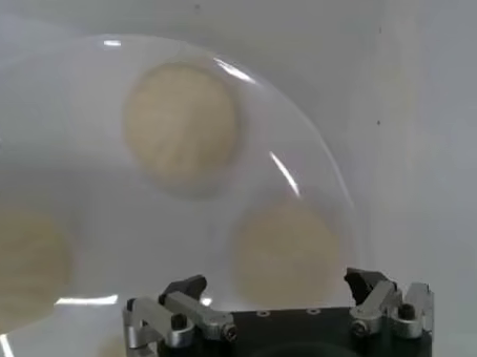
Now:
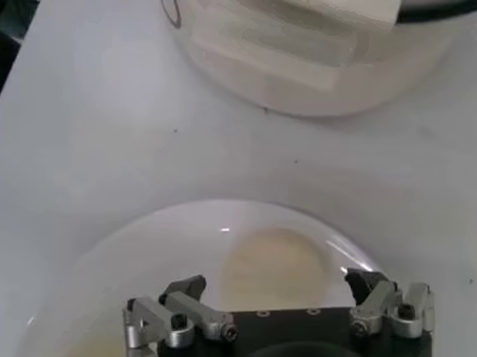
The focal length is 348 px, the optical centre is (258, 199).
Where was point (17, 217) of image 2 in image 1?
out of view
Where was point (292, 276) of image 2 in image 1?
[210, 124]
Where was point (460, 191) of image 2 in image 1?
[370, 37]
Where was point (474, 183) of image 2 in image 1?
[382, 29]
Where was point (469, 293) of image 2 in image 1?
[383, 134]
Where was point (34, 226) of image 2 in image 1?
out of view
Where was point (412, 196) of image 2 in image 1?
[325, 43]
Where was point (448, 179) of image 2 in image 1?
[358, 25]
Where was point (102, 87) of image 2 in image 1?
out of view
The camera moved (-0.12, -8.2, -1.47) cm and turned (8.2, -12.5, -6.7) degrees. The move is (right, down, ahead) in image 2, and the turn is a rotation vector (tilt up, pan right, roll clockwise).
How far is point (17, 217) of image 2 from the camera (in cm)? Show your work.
In image 1: out of view, so can't triangulate
Depth by eye ≈ 27.9 cm
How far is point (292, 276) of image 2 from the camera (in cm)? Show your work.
In image 1: (210, 124)
Lens distortion: small
Corrected for the turn = (210, 124) rotated by (-8.2, 12.5, 6.7) degrees = (292, 175)
Parallax in y = 175 - 276 = -101 px
Pixels from centre = 175 - 199 = -24 px
Depth = (focal length · move down - pixels from centre · move ahead) / parallax = (348 · (-8.2) - (-24) · (-1.47)) / (-101) = (-2853.6 - 35.28) / (-101) = -2888.88 / (-101) = 28.6 cm
